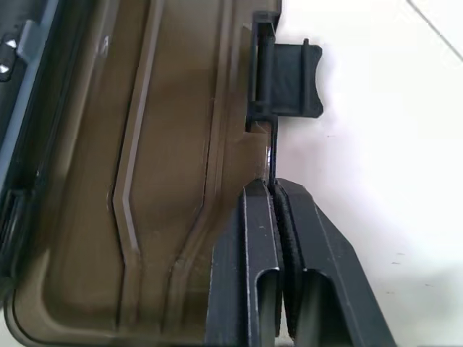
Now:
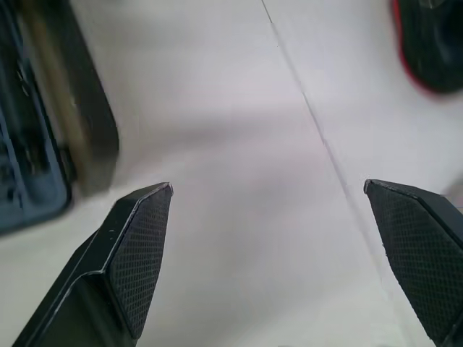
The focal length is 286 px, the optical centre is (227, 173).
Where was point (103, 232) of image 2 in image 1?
on the gripper
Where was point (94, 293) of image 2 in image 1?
on the gripper
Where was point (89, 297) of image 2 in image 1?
on the gripper
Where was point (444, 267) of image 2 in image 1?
on the gripper
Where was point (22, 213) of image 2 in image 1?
out of view
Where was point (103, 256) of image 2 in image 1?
on the gripper
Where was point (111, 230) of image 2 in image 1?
on the gripper
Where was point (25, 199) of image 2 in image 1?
out of view
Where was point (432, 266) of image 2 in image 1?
on the gripper
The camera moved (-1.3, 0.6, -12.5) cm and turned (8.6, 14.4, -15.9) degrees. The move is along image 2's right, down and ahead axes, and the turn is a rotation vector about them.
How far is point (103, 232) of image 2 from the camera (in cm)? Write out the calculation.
Match in image 1: it moves with the camera, so can't triangulate
Depth ≈ 6.5 cm
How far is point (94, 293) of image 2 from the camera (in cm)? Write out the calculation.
Match in image 1: it moves with the camera, so can't triangulate
Depth ≈ 5.9 cm
